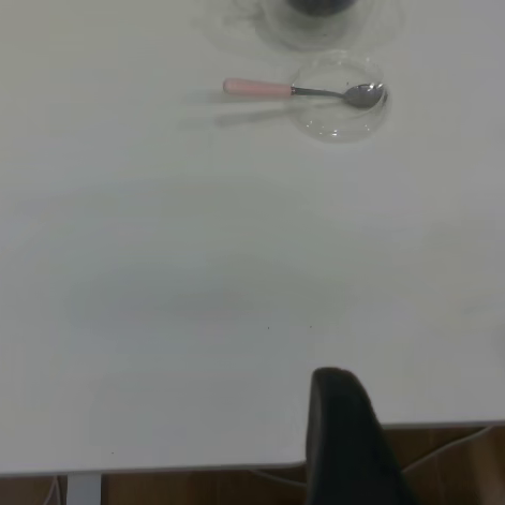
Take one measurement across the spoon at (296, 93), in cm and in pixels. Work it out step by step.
Actual span ~ 14.2 cm
Edge pixels: (224, 91), (385, 96)
Span in the image = sqrt((385 - 224)**2 + (96 - 91)**2) = 161 px
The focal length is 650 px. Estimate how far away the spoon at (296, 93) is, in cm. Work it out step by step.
Distance from the camera = focal length * actual span / span in the image = 650 * 14.2 / 161 = 57.3 cm
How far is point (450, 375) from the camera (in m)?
0.469
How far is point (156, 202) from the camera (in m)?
0.537
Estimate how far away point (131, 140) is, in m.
0.564
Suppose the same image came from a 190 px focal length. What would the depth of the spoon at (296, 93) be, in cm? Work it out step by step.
Distance from the camera = focal length * actual span / span in the image = 190 * 14.2 / 161 = 16.8 cm
